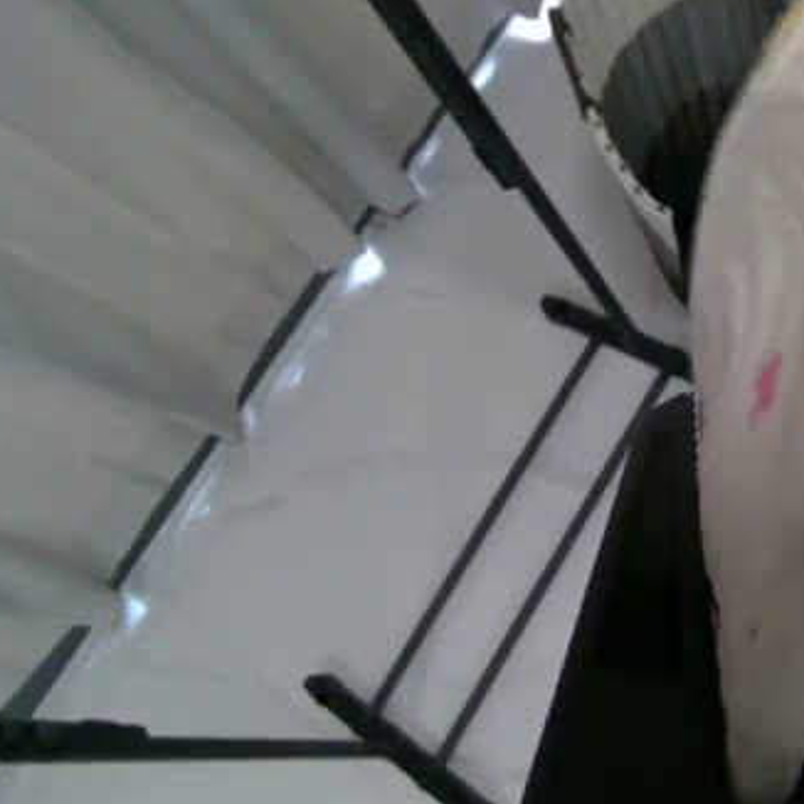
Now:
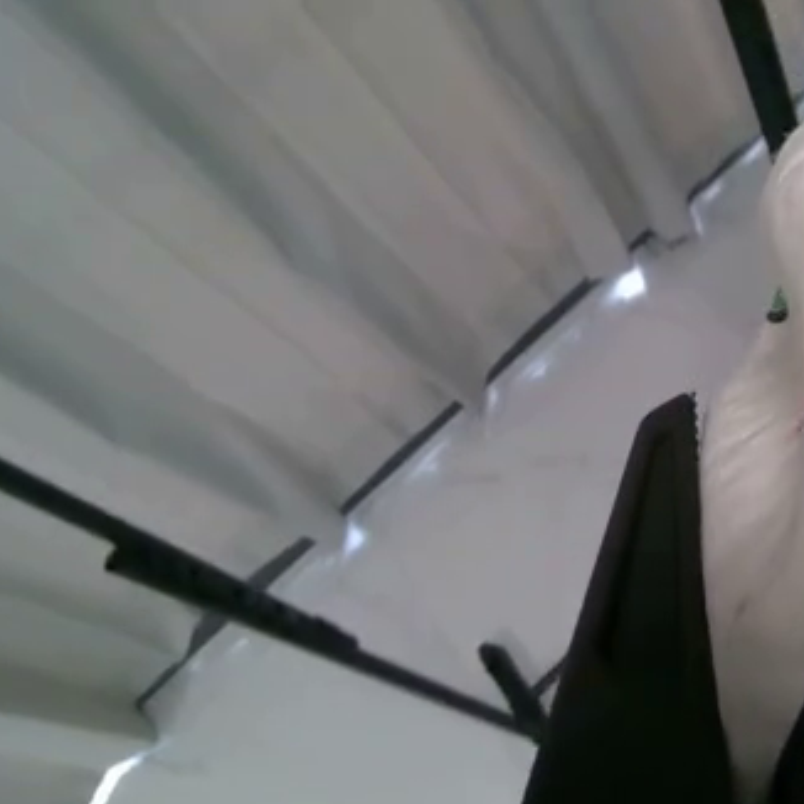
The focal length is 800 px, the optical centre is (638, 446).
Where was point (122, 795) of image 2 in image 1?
out of view
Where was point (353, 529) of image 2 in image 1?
[132, 599]
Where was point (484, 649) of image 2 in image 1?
[310, 682]
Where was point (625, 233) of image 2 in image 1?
[345, 216]
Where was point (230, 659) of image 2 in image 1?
[22, 787]
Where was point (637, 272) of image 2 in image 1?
[370, 253]
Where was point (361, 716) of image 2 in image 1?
[197, 792]
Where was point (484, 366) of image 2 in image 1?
[231, 390]
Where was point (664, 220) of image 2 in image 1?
[384, 193]
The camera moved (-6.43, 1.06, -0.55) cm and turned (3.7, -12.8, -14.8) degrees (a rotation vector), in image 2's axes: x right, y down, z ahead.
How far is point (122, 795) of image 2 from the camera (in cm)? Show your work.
In image 1: out of view, so can't triangulate
Estimated depth ≈ 150.4 cm
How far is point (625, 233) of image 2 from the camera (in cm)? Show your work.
In image 1: (345, 216)
Lens distortion: small
Without the rotation = (345, 216) rotated by (-3.7, 12.8, 14.8) degrees = (593, 239)
Shift in x = 593 − 625 = -32 px
Pixels from centre = 593 − 638 = -45 px
Depth = (focal length × move right − pixels from centre × move ahead) ÷ shift = (800 × (-6.43) − (-45) × (-0.55)) ÷ (-32) = (-5144 − 24.75) ÷ (-32) = -5168.75 ÷ (-32) = 161.5 cm
